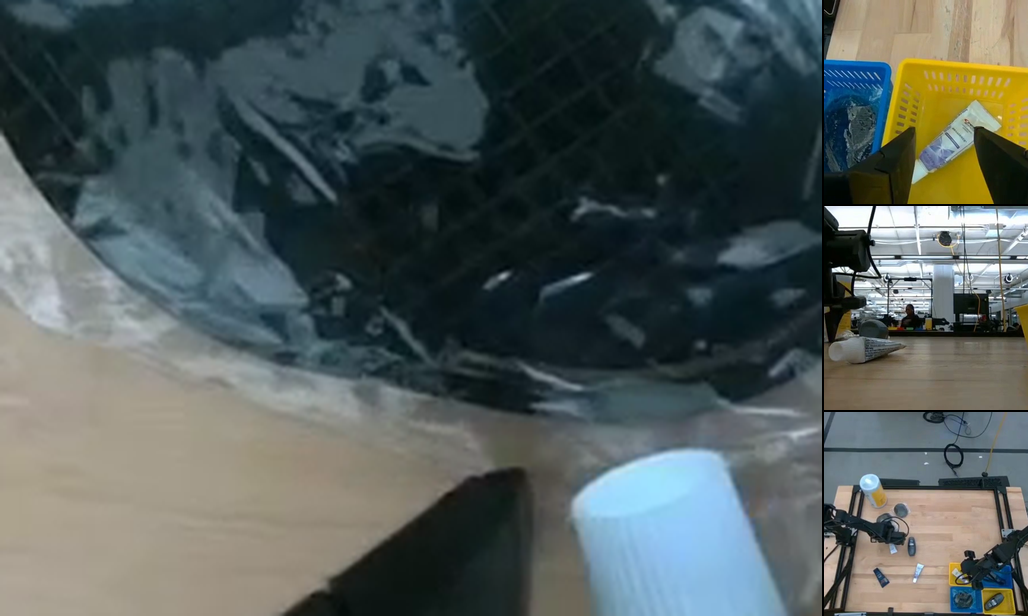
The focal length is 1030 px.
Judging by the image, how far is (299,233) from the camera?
0.095 m

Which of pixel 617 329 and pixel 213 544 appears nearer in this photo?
pixel 617 329

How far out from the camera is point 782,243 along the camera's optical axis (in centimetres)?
8.6

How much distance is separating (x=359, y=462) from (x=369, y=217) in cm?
2.9

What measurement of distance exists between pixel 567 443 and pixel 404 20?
0.137 feet

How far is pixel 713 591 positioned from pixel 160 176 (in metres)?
0.060

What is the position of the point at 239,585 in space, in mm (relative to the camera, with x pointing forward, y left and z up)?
(112, 17, -29)

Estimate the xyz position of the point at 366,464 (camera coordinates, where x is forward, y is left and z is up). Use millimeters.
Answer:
(109, 4, -16)

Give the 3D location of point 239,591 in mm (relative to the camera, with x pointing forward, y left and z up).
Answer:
(112, 17, -30)

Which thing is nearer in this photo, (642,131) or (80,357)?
(642,131)

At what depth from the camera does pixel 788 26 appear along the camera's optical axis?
0.271 feet

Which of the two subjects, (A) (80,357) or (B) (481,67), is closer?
(B) (481,67)

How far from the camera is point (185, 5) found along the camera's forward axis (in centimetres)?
9.2

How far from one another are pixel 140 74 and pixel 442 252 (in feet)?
0.099

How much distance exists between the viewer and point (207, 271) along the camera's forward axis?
9.7cm

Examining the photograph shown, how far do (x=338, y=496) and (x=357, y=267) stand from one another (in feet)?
0.091

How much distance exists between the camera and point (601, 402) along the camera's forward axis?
0.093m

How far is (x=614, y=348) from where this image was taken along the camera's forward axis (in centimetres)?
9.0

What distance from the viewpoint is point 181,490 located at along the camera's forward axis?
0.368 ft

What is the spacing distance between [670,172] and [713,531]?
0.103ft

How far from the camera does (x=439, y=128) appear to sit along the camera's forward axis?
90 mm
